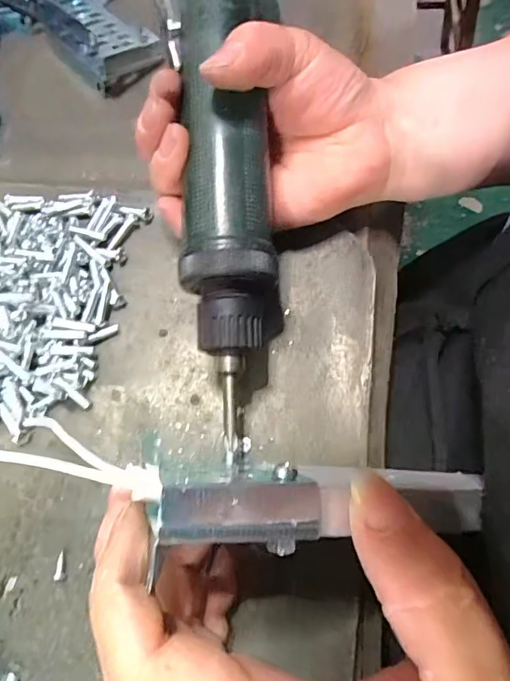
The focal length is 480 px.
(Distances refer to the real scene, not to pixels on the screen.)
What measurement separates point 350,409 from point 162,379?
88mm

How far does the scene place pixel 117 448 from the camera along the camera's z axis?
0.707ft

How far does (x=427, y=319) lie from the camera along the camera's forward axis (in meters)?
0.277

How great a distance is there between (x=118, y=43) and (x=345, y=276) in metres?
0.205

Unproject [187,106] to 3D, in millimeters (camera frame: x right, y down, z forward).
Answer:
(-30, -104, 206)

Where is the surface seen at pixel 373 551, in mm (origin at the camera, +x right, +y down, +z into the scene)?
(30, 53, 128)

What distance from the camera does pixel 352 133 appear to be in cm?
22.0

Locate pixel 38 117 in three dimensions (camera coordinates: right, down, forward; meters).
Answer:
(-0.143, -0.147, 0.300)

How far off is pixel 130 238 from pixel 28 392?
0.320 feet

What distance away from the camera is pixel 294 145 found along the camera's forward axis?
23.2 centimetres

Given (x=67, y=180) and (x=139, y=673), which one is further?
(x=67, y=180)

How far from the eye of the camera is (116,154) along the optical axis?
282 millimetres

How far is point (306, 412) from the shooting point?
220 mm

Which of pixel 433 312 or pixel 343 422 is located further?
pixel 433 312

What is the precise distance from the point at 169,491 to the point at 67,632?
0.375 ft

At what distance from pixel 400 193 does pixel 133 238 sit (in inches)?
5.68

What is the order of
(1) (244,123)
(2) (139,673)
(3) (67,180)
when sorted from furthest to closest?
1. (3) (67,180)
2. (1) (244,123)
3. (2) (139,673)

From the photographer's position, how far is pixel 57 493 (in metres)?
0.211

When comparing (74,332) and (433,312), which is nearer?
(74,332)

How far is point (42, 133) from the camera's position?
0.959 feet

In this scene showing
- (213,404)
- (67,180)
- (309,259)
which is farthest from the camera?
(67,180)

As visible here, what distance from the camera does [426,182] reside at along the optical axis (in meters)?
0.246

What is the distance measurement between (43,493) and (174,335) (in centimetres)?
9.3
